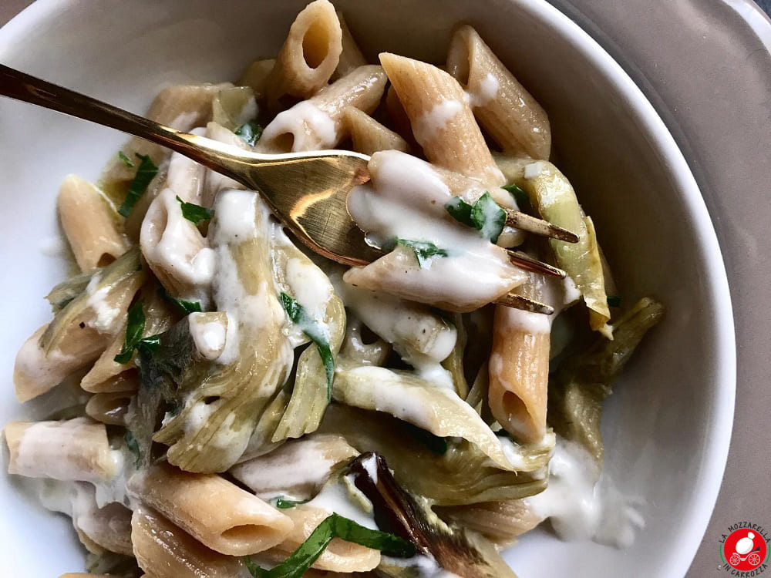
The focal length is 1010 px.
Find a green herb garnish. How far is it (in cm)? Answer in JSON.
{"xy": [312, 334], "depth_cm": 20.4}
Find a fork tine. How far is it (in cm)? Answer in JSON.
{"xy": [539, 226], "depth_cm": 20.3}
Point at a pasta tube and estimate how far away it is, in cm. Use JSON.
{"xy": [520, 368], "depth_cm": 20.6}
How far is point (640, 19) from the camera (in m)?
0.225
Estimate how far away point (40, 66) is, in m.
0.217
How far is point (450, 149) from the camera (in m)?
0.209
